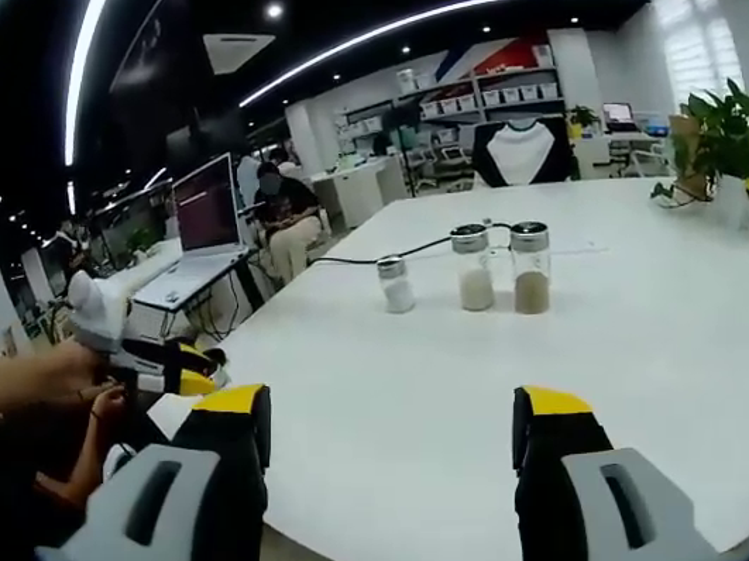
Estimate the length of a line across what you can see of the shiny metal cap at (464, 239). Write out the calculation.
Physical size ≈ 5.0 cm
Edge pixels: (452, 241), (487, 236)
Size in pixels = √((487 - 452)² + (241 - 236)²) = 35 px
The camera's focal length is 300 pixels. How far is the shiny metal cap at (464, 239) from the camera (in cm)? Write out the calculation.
Distance from the camera = focal length × physical size / size in pixels = 300 × 5.0 / 35 = 42.9 cm
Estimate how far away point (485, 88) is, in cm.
431.5
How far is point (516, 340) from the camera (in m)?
0.355
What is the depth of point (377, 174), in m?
3.892
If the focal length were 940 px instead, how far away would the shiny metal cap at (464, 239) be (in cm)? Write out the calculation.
Distance from the camera = focal length × physical size / size in pixels = 940 × 5.0 / 35 = 134.3 cm
